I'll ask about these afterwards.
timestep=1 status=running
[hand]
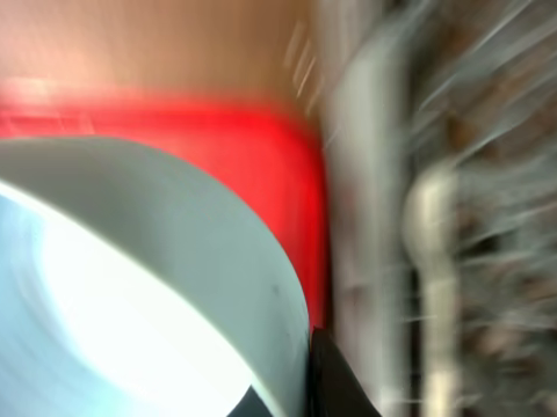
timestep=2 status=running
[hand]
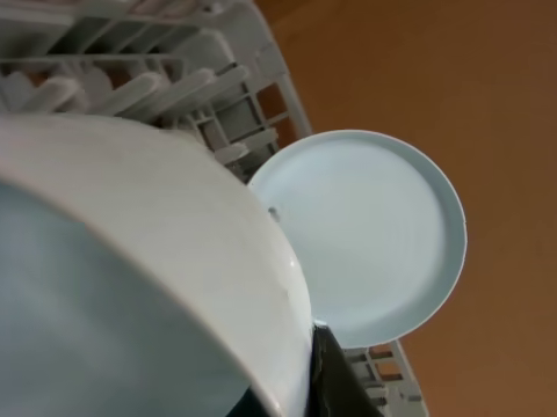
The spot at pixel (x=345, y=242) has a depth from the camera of 330 mm.
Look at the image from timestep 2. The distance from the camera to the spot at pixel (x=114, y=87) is 314 mm.
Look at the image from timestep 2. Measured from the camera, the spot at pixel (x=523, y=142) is 424 mm away.
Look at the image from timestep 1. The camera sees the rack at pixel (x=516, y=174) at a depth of 183 mm.
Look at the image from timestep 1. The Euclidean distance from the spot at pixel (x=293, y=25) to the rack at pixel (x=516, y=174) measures 135 mm.
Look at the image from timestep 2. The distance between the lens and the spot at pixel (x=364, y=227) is 325 mm.
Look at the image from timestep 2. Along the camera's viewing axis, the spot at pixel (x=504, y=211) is 445 mm out.
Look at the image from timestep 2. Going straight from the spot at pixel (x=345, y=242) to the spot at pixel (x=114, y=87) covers 232 mm.
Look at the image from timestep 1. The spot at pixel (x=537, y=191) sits 184 mm from the camera.
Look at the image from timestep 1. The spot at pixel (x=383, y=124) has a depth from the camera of 186 mm.
